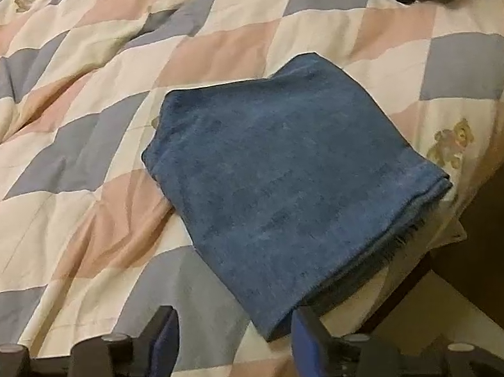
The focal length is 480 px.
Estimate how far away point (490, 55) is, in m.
0.573
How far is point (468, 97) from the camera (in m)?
0.536
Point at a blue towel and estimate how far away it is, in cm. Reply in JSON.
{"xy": [293, 184], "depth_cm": 45.8}
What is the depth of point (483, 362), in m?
0.085
